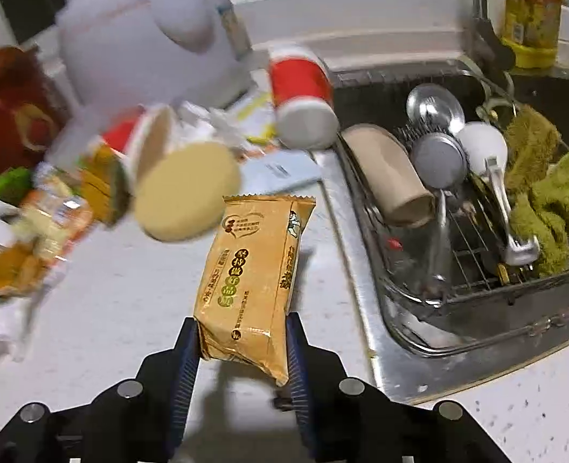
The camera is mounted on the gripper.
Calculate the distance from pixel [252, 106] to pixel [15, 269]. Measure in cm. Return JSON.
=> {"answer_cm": 28.1}
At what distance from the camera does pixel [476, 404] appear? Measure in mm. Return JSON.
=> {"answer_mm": 120}
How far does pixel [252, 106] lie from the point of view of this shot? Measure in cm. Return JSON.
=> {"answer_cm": 33.9}
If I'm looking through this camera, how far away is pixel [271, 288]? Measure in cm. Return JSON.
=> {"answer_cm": 11.6}
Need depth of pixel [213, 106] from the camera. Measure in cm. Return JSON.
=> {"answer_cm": 32.5}
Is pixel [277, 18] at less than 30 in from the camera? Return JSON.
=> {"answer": true}
